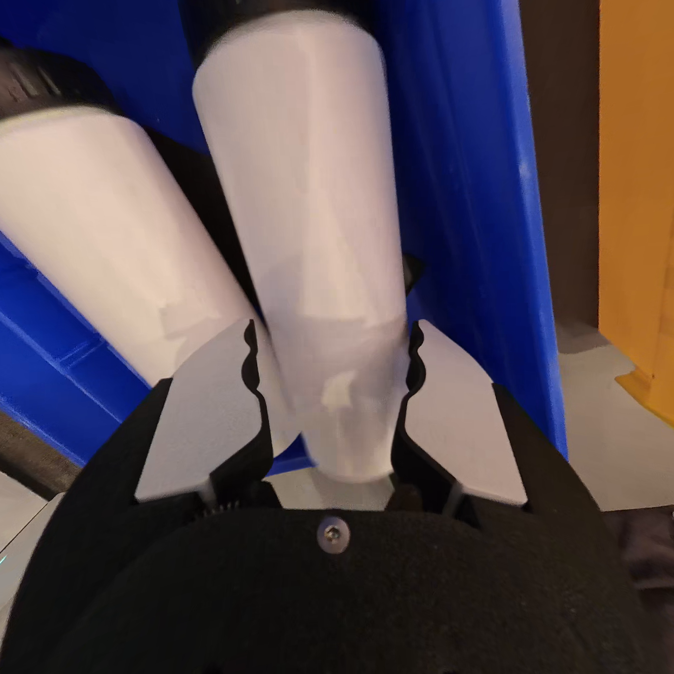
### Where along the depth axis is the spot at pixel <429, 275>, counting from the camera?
Approx. 18.0 cm.

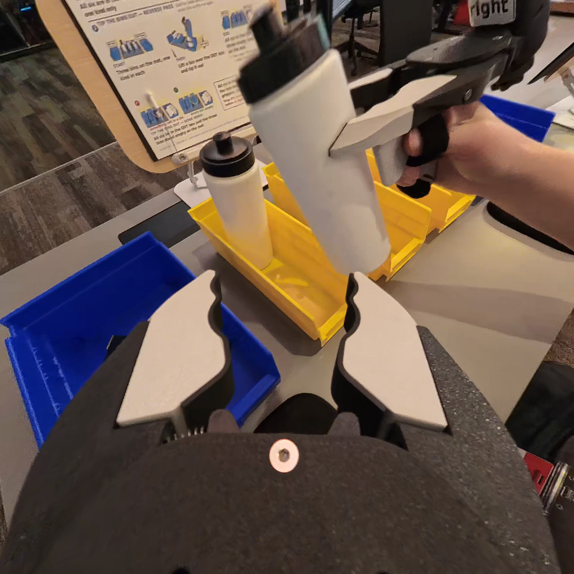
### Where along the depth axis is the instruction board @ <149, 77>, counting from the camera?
Approx. 36.6 cm.

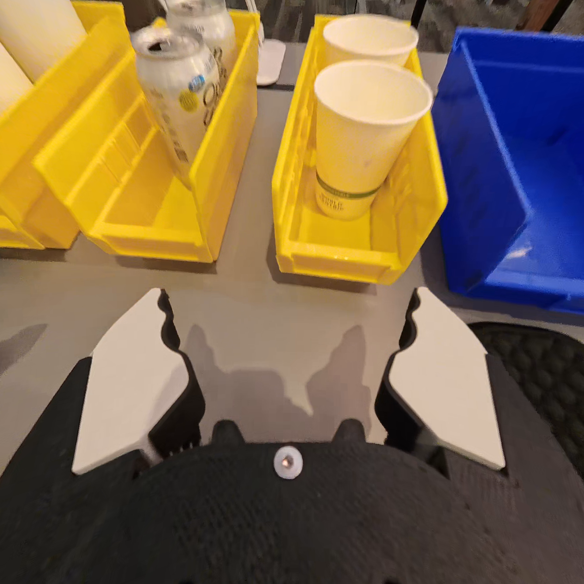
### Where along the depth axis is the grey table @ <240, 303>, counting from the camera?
Approx. 22.7 cm.

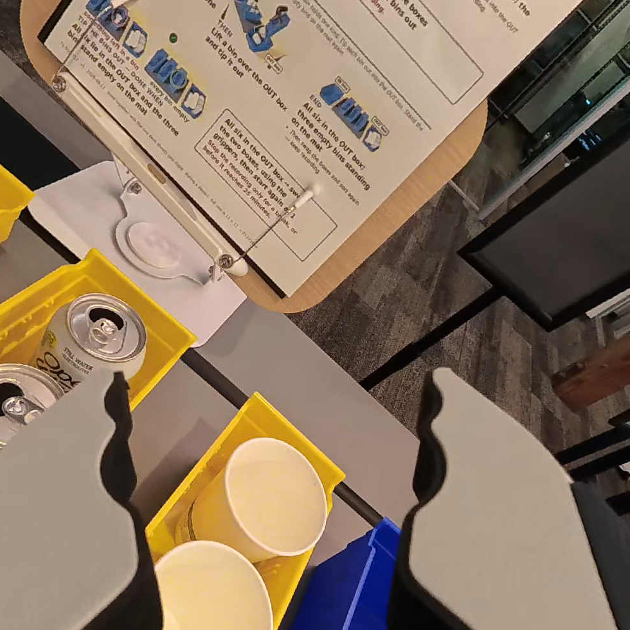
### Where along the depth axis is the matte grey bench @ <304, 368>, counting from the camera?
Approx. 64.2 cm.

